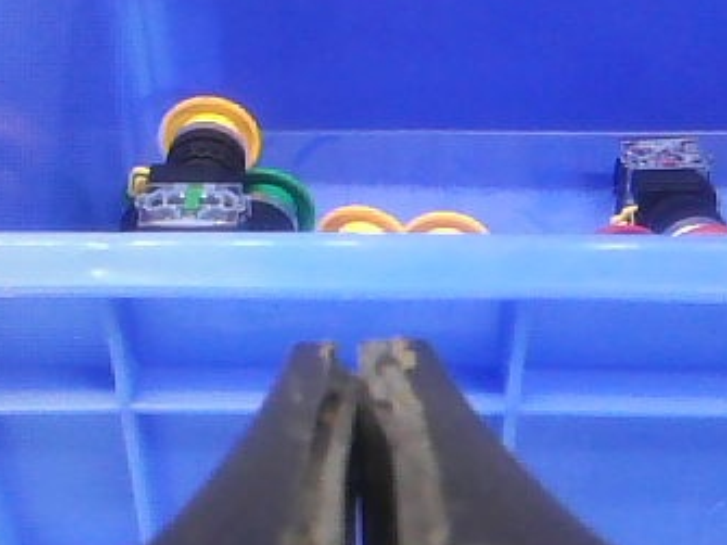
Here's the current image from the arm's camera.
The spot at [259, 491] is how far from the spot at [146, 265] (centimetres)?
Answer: 8.9
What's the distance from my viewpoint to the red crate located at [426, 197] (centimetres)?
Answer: Not in frame
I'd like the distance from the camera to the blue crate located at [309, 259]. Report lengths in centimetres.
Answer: 17.0
